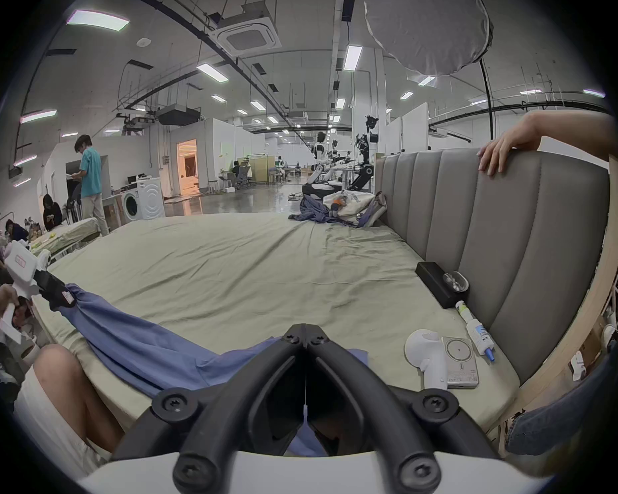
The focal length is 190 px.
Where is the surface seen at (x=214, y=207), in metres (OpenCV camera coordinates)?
(-2.267, -0.947, 4.121)

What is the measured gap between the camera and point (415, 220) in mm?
597

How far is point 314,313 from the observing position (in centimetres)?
35.2

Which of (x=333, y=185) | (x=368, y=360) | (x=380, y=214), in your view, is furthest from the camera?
(x=333, y=185)

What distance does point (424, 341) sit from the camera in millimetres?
232

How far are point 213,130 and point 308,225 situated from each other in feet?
24.401

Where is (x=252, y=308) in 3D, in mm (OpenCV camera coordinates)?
(-114, 125, 361)

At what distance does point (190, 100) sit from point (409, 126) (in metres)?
7.539

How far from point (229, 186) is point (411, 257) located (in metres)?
6.864

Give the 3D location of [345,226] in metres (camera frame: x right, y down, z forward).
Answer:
(0.170, -0.098, 0.875)

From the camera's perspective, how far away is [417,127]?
2078 millimetres

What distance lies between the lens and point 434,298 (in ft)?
1.212

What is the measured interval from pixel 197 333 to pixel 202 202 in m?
5.614

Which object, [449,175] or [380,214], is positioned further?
[380,214]

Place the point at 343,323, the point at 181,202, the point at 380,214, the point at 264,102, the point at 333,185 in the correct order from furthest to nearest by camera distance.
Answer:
1. the point at 264,102
2. the point at 181,202
3. the point at 333,185
4. the point at 380,214
5. the point at 343,323

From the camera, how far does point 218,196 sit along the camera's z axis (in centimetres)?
559.4

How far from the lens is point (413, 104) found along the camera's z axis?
545.2cm

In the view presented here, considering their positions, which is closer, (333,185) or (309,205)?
(309,205)

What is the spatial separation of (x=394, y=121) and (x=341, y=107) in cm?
427.8

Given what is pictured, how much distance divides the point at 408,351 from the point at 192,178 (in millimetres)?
8553

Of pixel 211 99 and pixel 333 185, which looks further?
pixel 211 99

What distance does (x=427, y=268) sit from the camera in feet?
1.430

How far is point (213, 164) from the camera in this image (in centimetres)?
616.1
